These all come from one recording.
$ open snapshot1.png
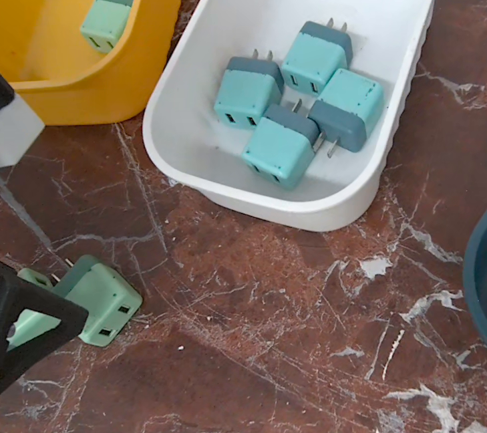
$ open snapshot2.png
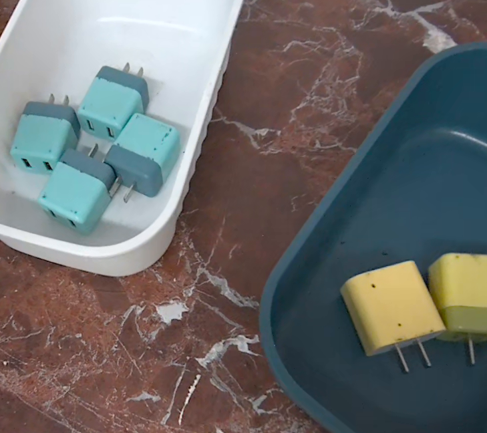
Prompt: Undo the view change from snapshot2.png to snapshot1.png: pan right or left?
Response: Right

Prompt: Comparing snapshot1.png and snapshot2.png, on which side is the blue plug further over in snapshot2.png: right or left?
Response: Left

